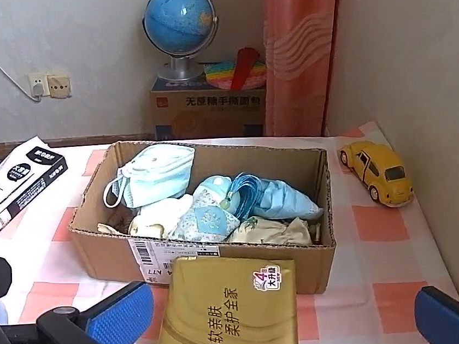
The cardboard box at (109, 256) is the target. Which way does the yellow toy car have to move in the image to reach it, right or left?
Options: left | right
left
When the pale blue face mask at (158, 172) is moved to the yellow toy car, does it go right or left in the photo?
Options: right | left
right
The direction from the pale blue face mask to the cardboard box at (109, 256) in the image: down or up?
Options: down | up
down
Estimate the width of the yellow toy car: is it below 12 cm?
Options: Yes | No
Yes
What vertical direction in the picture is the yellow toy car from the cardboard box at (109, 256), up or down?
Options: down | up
up
